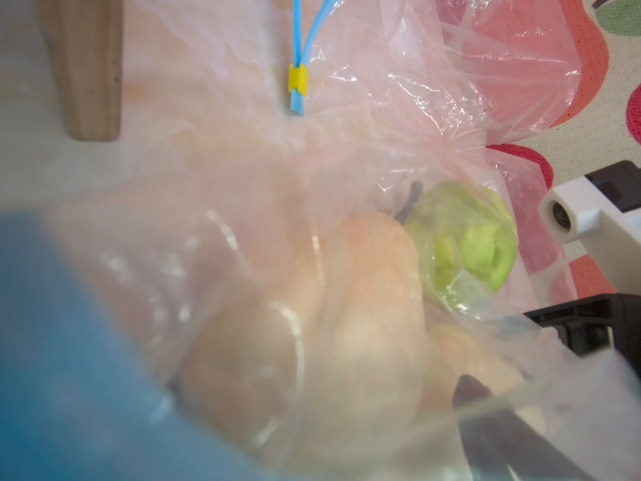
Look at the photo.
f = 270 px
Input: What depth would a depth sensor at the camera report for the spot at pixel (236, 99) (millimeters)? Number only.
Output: 132
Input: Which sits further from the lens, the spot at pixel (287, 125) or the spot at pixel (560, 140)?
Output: spot at pixel (560, 140)
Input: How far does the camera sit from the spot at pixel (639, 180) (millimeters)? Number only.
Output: 152
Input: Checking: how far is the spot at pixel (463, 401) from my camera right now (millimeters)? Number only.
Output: 97
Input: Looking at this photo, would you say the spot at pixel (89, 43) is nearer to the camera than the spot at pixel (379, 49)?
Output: yes
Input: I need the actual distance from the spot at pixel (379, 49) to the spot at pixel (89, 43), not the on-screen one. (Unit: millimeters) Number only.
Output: 214
